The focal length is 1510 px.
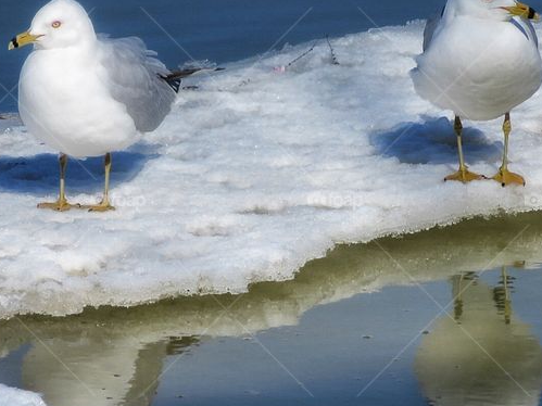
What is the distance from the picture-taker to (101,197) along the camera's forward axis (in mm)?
8798

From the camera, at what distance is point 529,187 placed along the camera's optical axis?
8559mm

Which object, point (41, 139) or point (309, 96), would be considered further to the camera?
point (309, 96)

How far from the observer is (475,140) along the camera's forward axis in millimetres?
9750

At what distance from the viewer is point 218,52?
38.7ft

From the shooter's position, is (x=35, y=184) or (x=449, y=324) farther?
(x=35, y=184)

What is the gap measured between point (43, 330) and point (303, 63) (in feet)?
14.9

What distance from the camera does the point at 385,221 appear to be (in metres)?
8.20

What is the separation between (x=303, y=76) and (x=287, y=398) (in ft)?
15.8

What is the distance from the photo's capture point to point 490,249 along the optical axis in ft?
26.3

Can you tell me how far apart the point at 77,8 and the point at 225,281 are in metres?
1.82

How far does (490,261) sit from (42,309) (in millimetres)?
2327

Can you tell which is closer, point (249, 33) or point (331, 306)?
point (331, 306)

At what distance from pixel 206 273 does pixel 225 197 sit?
1.11 meters

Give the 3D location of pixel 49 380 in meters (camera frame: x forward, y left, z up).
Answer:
(6.59, 0.96, -0.77)

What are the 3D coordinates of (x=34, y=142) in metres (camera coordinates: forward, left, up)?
(9.81, 1.52, 0.39)

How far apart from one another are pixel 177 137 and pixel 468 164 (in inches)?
75.5

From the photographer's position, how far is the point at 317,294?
24.5 feet

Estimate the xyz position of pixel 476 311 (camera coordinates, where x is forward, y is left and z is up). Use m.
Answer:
(7.27, -0.99, -0.52)

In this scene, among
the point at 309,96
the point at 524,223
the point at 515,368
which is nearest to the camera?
the point at 515,368

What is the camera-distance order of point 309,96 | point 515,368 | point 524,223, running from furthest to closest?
point 309,96 > point 524,223 > point 515,368

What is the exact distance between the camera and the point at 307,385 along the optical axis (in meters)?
6.47

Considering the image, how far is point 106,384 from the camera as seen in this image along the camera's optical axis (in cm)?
656
